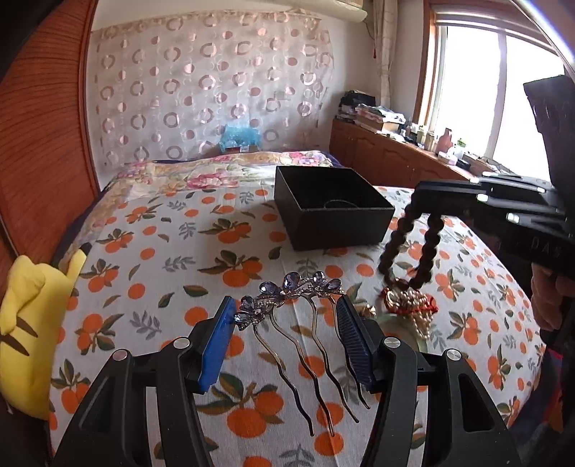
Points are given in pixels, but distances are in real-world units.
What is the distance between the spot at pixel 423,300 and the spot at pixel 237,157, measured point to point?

about 1.361 m

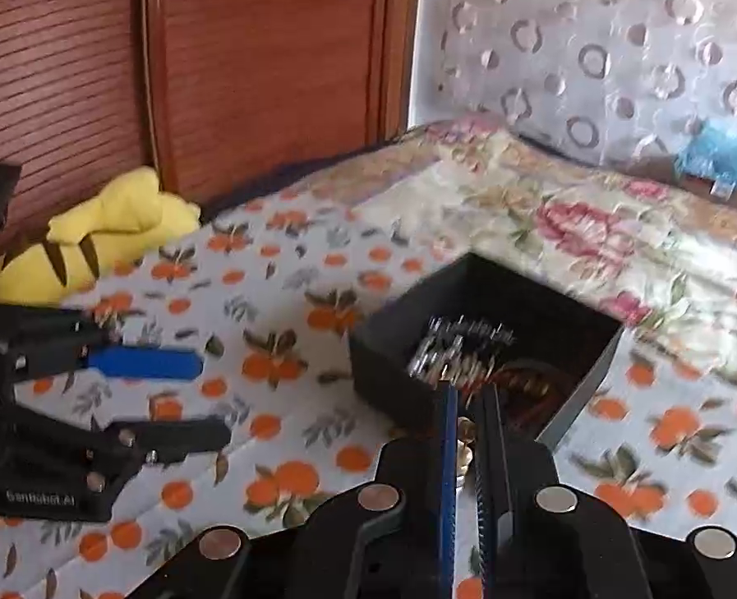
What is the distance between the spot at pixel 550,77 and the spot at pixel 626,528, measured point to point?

about 2.218 m

